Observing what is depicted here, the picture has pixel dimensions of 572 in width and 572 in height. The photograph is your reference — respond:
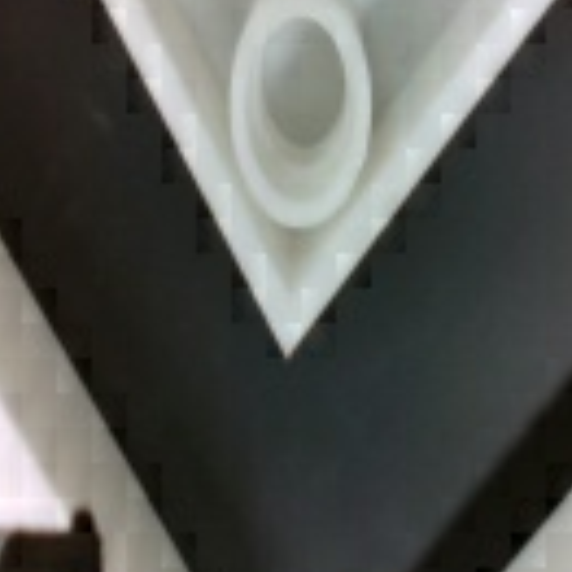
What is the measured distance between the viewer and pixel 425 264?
195 mm

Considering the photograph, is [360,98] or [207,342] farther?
[207,342]

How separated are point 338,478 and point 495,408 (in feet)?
0.159

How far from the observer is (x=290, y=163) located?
0.570 feet

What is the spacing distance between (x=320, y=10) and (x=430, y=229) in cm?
5.7

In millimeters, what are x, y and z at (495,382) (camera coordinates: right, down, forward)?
(62, 16, 201)

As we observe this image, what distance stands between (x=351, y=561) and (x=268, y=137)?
0.275ft

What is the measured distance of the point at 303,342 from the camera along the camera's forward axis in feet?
0.659

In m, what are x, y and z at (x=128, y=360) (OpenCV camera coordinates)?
(-0.045, 0.012, 0.204)

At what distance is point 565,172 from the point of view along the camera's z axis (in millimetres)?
188

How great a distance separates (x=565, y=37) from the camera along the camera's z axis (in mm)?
180

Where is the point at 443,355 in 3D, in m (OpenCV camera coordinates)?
(0.046, 0.012, 0.200)

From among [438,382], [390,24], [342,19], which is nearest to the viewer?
[342,19]

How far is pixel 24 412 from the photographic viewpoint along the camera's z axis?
0.594 ft

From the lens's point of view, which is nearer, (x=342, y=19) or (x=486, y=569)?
(x=342, y=19)

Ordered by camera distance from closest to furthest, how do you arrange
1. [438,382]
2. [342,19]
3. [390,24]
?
[342,19] → [390,24] → [438,382]

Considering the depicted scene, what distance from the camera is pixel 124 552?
0.194 metres

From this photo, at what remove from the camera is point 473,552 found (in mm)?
213

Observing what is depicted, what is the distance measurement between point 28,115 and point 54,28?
0.016 metres

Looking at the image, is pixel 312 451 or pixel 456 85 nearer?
pixel 456 85

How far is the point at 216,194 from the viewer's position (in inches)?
6.31

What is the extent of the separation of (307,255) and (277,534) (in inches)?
2.65

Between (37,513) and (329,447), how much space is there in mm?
79
